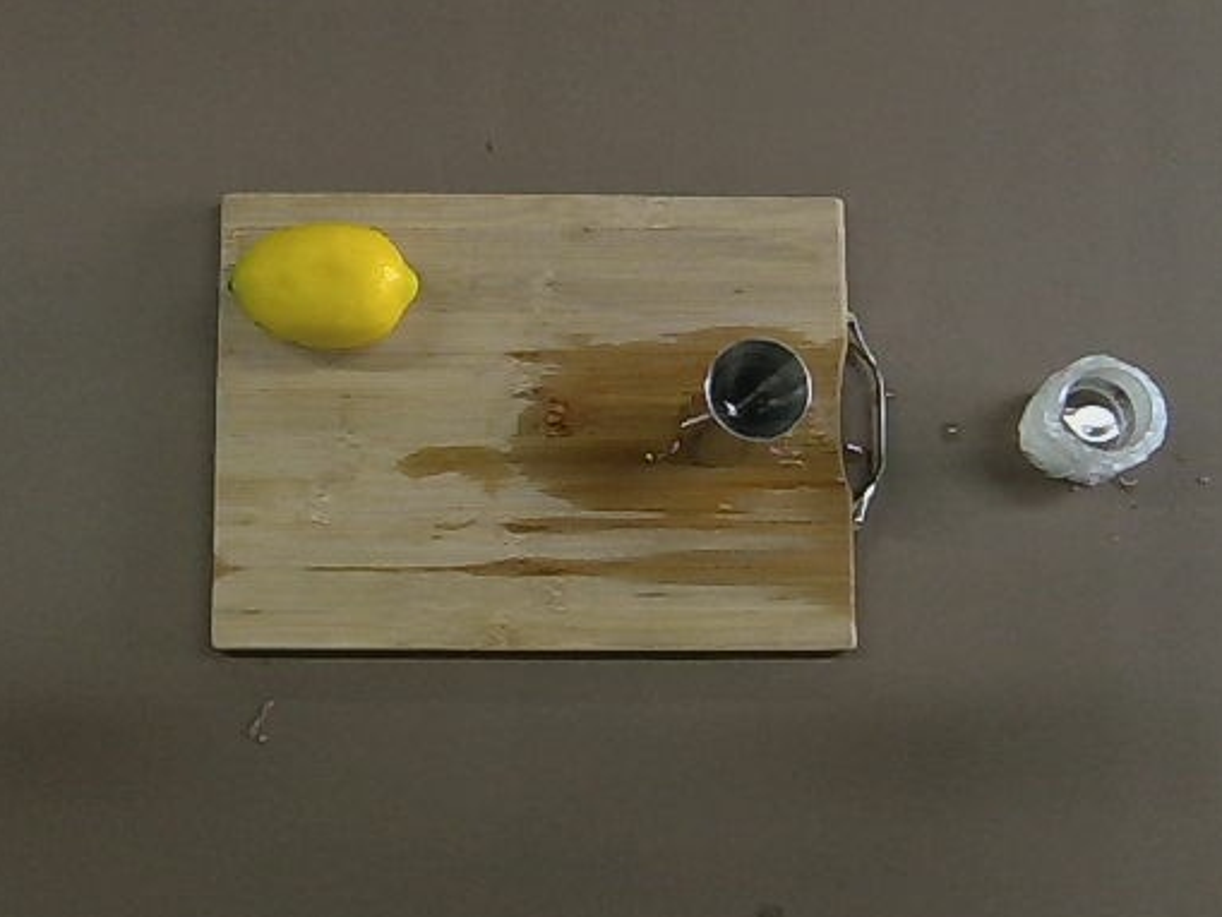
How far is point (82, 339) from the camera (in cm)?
88.7
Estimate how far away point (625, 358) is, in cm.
87.1
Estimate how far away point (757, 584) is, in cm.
85.6
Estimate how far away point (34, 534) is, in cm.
87.4
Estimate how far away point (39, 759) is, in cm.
85.5
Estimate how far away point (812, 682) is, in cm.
86.5
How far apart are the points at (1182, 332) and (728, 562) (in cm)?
28.2
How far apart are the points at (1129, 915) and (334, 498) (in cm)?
46.6
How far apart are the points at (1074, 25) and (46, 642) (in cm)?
65.7
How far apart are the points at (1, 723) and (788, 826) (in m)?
0.414
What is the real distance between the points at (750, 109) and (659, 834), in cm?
39.7
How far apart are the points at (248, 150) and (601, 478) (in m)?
0.265
